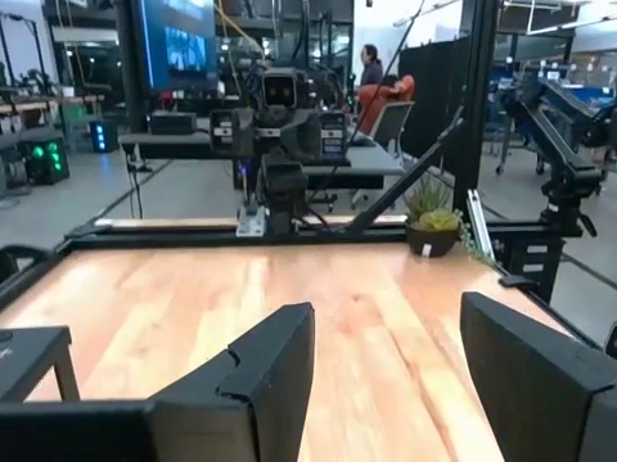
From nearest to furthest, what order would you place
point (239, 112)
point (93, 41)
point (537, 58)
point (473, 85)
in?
point (239, 112) < point (473, 85) < point (537, 58) < point (93, 41)

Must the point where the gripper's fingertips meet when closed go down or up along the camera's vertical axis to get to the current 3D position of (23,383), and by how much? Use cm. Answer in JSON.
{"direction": "down", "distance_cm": 5.2}

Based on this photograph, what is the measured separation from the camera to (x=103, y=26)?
17.051 ft

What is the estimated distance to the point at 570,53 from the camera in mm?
4283

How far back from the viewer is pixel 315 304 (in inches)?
22.61

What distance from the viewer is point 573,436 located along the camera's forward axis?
57 millimetres

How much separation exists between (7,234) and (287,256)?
321.1cm

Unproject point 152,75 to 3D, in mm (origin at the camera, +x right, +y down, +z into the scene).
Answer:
(-390, -393, 1084)

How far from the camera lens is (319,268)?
68.7 centimetres

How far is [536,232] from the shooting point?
81.8 centimetres

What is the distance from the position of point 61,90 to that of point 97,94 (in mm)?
376

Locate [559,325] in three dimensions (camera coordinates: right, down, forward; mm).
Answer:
(329, 124, 514)

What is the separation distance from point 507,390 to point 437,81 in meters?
4.264

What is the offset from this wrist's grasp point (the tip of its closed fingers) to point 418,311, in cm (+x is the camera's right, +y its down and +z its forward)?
(13.0, 8.9, 44.8)

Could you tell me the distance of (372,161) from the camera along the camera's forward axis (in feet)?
4.191

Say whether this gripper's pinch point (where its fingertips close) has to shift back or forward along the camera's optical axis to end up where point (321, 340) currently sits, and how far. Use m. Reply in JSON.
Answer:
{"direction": "forward", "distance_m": 0.385}

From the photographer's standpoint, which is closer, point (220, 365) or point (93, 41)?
point (220, 365)

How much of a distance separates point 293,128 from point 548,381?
476 mm

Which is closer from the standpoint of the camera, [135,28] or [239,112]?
[239,112]

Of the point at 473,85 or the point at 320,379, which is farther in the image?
the point at 473,85

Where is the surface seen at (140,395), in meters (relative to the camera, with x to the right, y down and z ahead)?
(-0.159, 0.158, 0.409)

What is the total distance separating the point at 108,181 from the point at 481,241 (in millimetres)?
4670

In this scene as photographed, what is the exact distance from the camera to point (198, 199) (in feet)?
12.802

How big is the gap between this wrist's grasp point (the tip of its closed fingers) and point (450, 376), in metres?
0.367

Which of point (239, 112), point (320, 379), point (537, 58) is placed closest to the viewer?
point (320, 379)

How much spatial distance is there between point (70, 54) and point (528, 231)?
5771mm

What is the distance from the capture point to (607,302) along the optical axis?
2.261m
